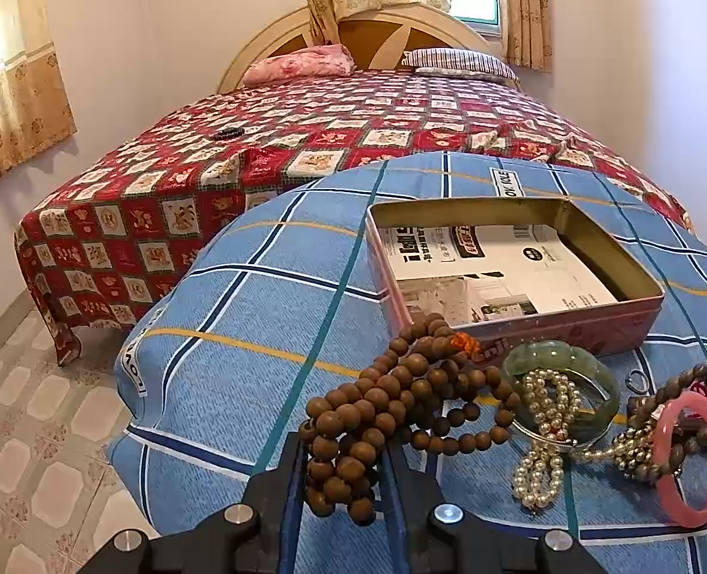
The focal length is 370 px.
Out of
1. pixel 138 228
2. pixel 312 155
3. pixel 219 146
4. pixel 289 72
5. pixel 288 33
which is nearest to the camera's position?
pixel 312 155

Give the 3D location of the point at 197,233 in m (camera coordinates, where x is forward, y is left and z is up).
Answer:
(0.657, 0.294, 0.109)

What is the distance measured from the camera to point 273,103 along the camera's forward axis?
122.6 cm

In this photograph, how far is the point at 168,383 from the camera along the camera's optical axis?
189 millimetres

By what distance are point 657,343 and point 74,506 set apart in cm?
118.1

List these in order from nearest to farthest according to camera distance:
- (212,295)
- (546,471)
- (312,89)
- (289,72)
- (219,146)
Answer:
(546,471), (212,295), (219,146), (312,89), (289,72)

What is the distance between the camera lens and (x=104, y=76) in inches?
65.13

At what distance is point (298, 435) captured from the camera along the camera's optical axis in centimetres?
10.3

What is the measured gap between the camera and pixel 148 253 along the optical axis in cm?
70.1

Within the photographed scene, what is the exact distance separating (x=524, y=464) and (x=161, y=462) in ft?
0.618

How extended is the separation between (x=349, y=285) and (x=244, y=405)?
0.421 ft

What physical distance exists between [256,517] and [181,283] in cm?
27.4

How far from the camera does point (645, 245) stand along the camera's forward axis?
1.050 ft

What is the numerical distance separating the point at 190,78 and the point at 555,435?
9.510 ft

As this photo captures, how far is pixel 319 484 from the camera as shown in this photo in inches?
3.64

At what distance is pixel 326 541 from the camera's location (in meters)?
0.125

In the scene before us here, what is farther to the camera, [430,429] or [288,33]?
[288,33]

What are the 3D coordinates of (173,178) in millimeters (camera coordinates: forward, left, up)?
(609, 326, 213)

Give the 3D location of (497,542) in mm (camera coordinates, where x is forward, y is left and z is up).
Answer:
(59, -31, -52)

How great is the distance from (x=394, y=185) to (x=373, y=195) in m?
0.036

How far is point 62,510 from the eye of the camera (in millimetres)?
615

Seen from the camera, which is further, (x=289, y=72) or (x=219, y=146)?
(x=289, y=72)

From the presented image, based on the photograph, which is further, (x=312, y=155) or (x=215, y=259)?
(x=312, y=155)
